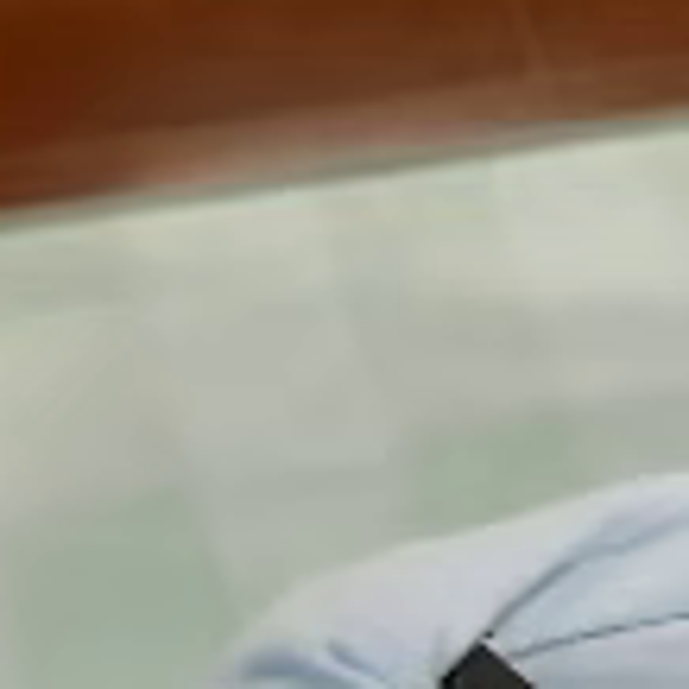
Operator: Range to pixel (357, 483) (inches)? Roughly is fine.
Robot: 11 in
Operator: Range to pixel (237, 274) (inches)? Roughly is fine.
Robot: 12 in
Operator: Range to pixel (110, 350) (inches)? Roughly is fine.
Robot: 11 in
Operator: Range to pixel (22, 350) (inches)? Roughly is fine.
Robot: 11 in
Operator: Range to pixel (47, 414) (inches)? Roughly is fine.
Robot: 11 in
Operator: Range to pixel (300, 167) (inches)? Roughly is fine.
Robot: 12 in
